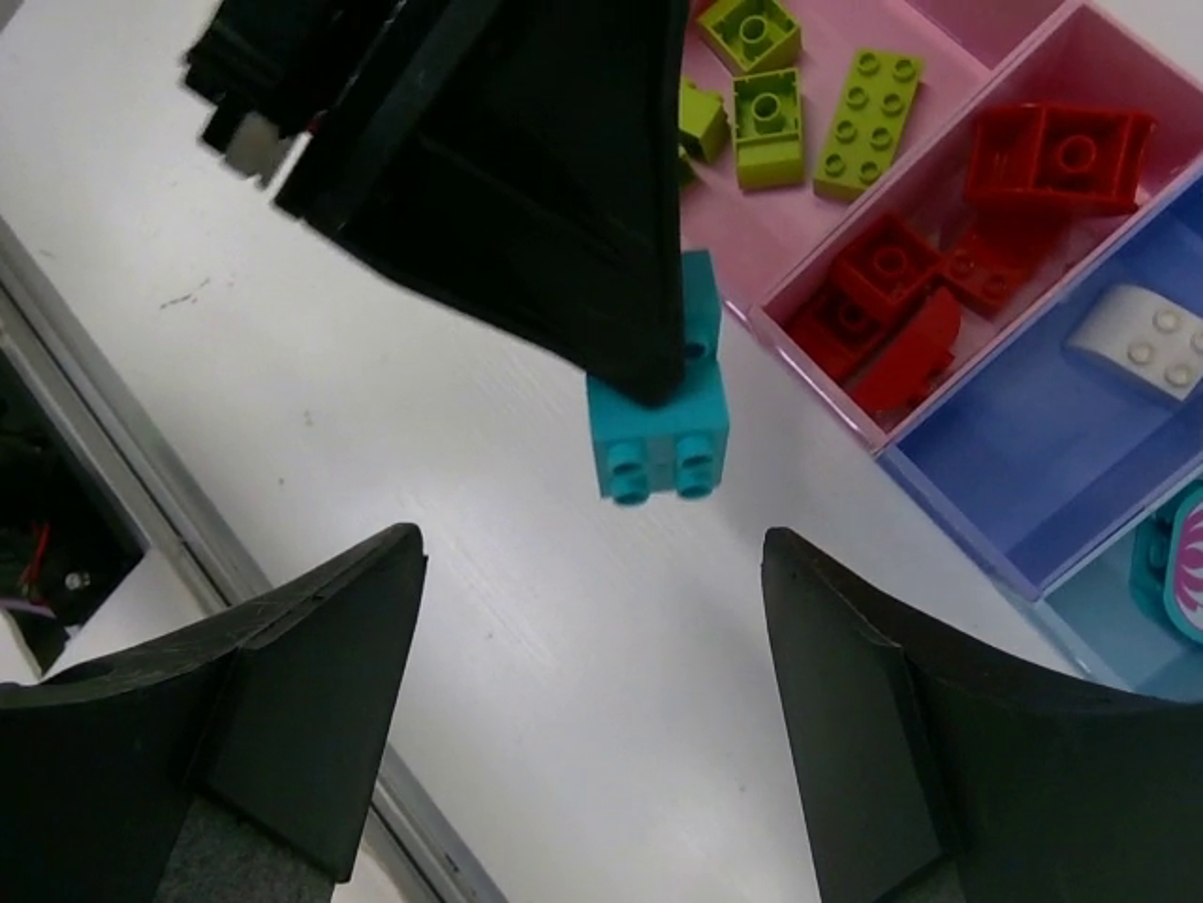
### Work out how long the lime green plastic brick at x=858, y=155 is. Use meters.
0.067 m

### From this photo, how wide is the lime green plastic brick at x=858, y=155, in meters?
0.030 m

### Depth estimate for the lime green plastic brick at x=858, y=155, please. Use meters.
0.332 m

